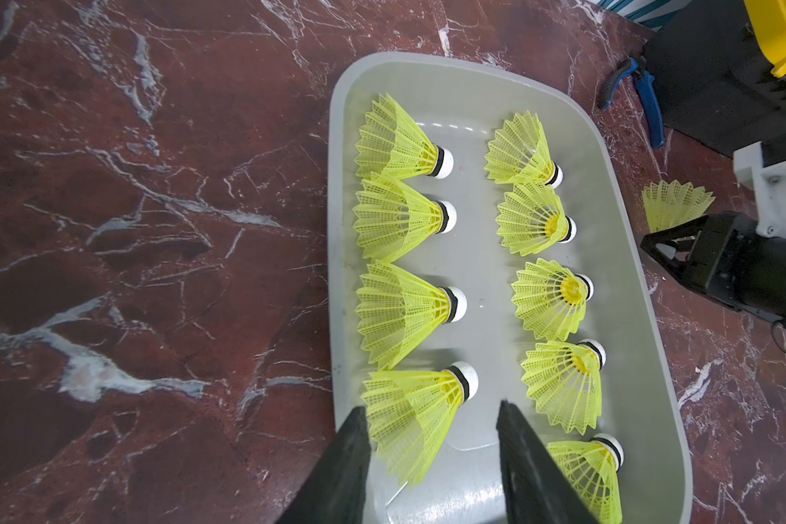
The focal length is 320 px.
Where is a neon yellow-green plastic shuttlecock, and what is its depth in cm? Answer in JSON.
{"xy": [560, 365], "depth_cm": 27.3}
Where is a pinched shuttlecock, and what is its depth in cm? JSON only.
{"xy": [413, 401], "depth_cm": 18.3}
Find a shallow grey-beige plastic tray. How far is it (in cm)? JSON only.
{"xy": [455, 96], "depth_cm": 28.3}
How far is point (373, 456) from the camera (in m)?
0.214
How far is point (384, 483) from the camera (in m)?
0.213
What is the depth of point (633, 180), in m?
0.419
